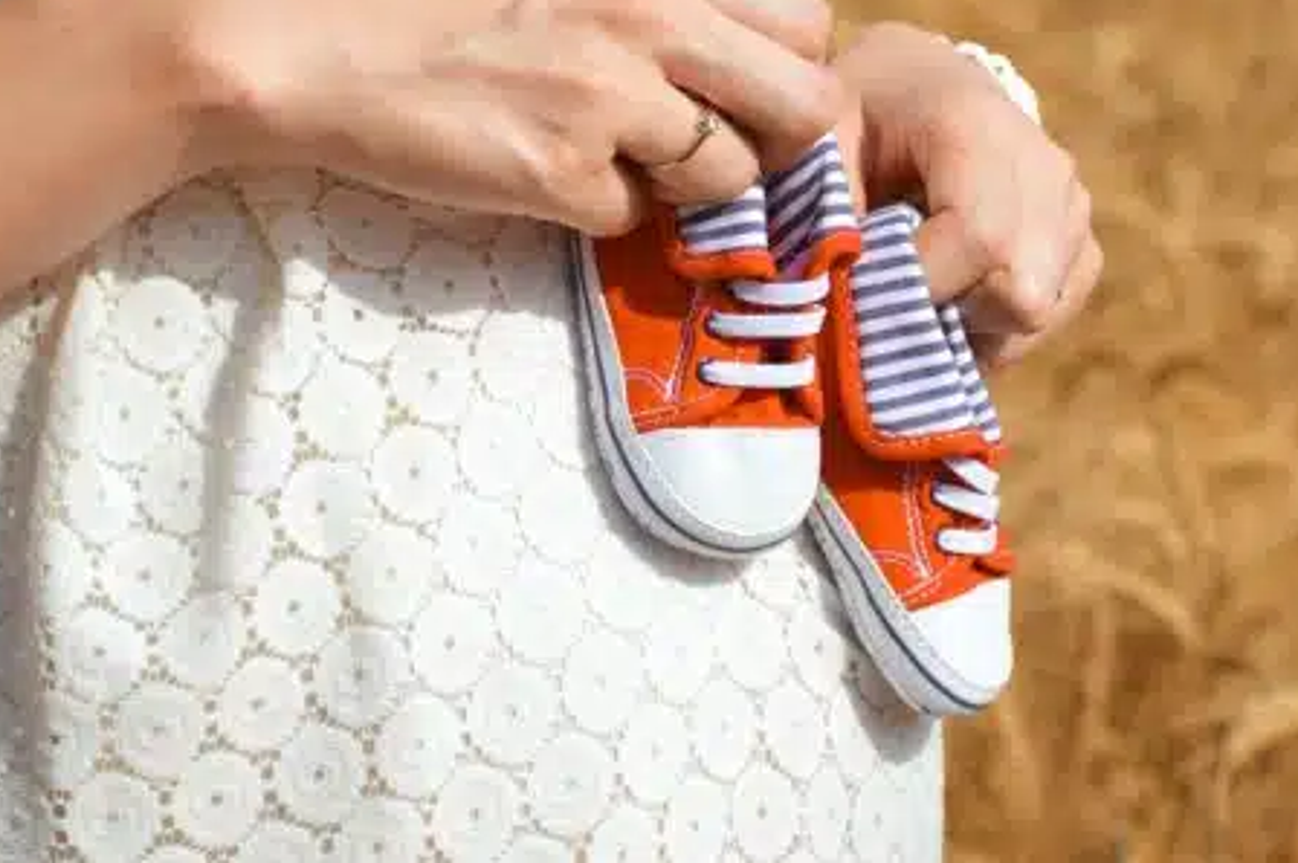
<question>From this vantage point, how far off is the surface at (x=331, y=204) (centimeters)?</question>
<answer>About 74.0 centimetres</answer>
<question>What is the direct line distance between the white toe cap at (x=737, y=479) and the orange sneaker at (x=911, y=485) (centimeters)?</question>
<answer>About 6.2 centimetres</answer>
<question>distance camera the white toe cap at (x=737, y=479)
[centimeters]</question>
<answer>About 74.9 centimetres</answer>
